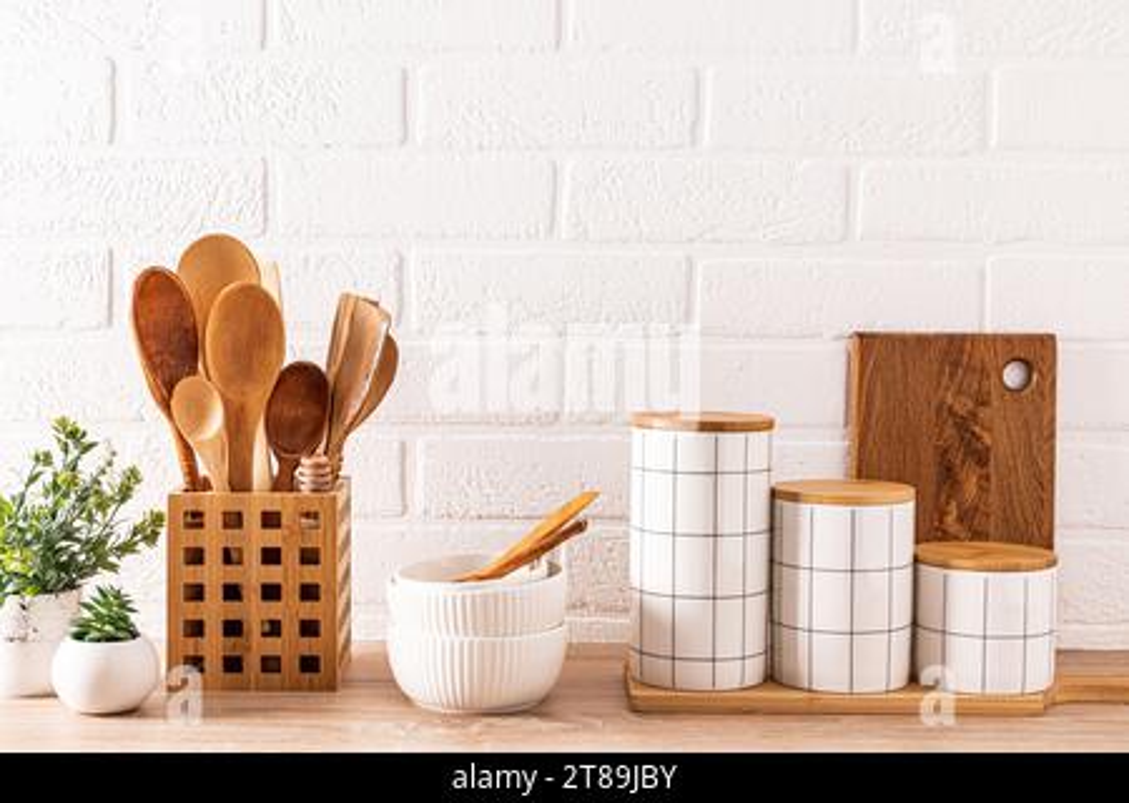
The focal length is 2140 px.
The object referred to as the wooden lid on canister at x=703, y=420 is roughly 0.10 m long.
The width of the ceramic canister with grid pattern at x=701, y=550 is 0.10 m.
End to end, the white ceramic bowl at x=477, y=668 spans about 0.12 m.
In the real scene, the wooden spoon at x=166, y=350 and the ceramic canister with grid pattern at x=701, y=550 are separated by 0.42 m, point to point.
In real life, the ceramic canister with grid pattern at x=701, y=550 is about 0.20 m long.
